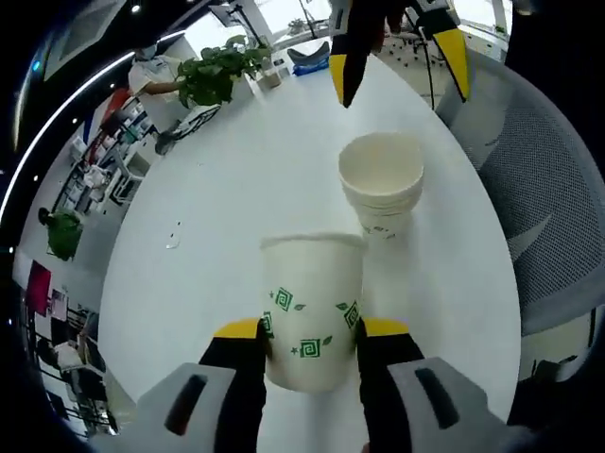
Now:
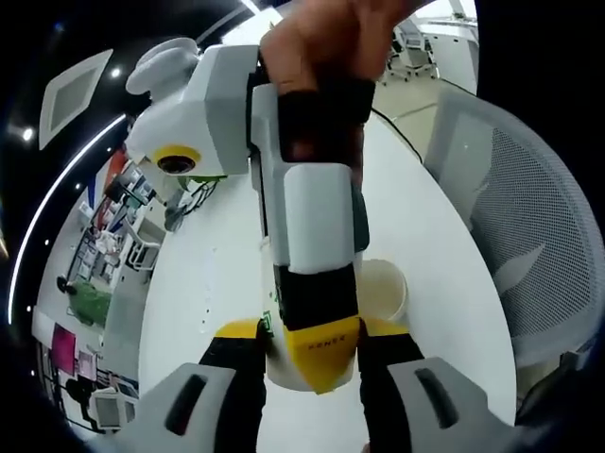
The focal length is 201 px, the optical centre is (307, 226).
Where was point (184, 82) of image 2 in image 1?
out of view
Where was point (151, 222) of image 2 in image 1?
[142, 157]
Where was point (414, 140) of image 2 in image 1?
hidden
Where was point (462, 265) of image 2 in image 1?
[473, 198]
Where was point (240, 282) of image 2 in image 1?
[221, 190]
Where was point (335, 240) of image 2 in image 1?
out of view
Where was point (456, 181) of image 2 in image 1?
[467, 134]
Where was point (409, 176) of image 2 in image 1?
[421, 114]
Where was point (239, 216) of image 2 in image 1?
[235, 133]
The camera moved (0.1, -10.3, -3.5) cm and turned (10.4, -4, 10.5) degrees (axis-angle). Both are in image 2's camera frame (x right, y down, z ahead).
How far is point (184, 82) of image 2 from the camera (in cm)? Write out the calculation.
Match in image 1: out of view, so can't triangulate
Estimated depth ~ 5.8 cm
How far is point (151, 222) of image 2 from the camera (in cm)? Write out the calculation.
Match in image 1: (142, 157)
Lens distortion: too large to triangulate
Estimated depth ~ 226.5 cm
